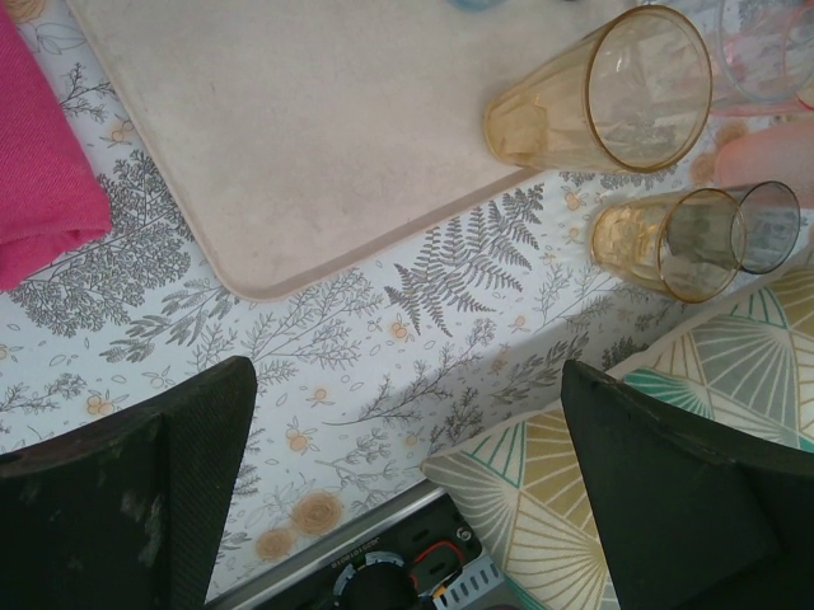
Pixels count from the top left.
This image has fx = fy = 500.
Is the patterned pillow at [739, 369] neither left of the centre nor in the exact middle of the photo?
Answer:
Yes
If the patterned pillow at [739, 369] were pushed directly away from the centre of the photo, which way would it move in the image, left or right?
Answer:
Right
